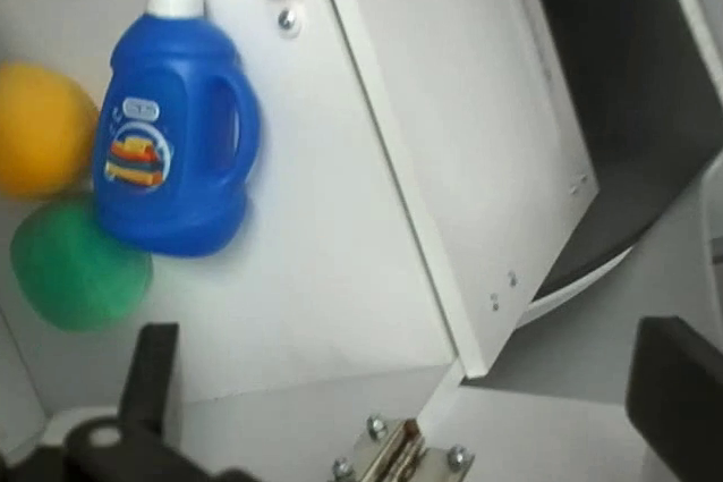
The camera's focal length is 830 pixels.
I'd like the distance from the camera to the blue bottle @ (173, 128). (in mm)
345 millimetres.

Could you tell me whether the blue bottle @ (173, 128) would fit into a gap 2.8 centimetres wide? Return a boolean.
False

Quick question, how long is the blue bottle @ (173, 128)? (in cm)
10.6 centimetres.

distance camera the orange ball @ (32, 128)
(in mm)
372 millimetres.

